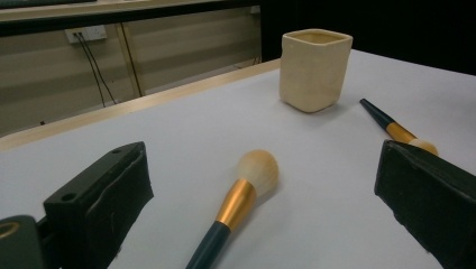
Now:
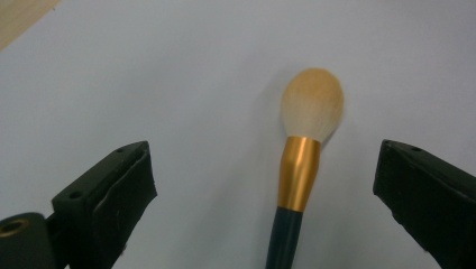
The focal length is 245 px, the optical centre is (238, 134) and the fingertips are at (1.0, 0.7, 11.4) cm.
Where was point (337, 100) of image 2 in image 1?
[271, 167]
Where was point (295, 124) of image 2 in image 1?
[242, 172]
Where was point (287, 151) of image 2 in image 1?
[233, 186]
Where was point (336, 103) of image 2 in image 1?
[270, 168]
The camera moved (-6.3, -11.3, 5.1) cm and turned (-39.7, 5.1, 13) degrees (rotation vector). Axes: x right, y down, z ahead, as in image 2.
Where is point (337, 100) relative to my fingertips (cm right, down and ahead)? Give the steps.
Match in image 1: (271, 167)
Lens distortion: small
Without the rotation = (271, 167) rotated by (39.7, -5.1, -13) degrees = (238, -25)
Disparity in y = -25 - 100 = -125 px
Pixels from centre = -25 - 134 = -159 px
Depth = (focal length · move down - pixels from centre · move ahead) / disparity = (245 · (-11.3) - (-159) · 5.1) / (-125) = (-2768.5 - (-810.9)) / (-125) = -1957.6 / (-125) = 15.7 cm
Right of the camera = (x - centre x) · depth / focal length = (337 - 238) · 15.7 / 245 = 6.3 cm
Down from the camera = (y - centre y) · depth / focal length = (100 - 134) · 15.7 / 245 = -2.2 cm
Offset = (right, down, depth) - fingertips = (6.3, -2.2, 15.7) - (1.0, 0.7, 11.4) = (5.3, -2.9, 4.3) cm
Between the fingers? no
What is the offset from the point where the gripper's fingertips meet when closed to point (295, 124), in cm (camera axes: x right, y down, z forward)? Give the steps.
Match in image 1: (242, 172)
Lens distortion: small
Without the rotation = (242, 172) rotated by (39.7, -5.1, -13) degrees = (206, -10)
Disparity in y = -10 - 124 = -134 px
Pixels from centre = -10 - 134 = -144 px
Depth = (focal length · move down - pixels from centre · move ahead) / disparity = (245 · (-11.3) - (-144) · 5.1) / (-134) = (-2768.5 - (-734.4)) / (-134) = -2034.1 / (-134) = 15.2 cm
Right of the camera = (x - centre x) · depth / focal length = (295 - 238) · 15.2 / 245 = 3.5 cm
Down from the camera = (y - centre y) · depth / focal length = (124 - 134) · 15.2 / 245 = -0.6 cm
Offset = (right, down, depth) - fingertips = (3.5, -0.6, 15.2) - (1.0, 0.7, 11.4) = (2.5, -1.3, 3.8) cm
Between the fingers? no
